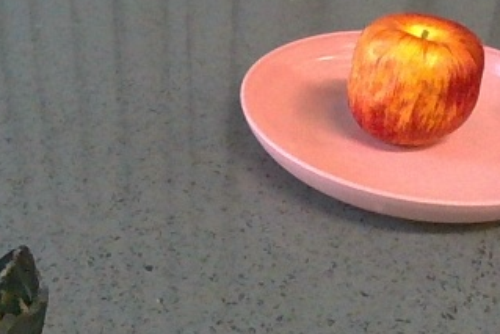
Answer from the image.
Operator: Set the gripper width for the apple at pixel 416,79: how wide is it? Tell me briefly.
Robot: 6.7 centimetres
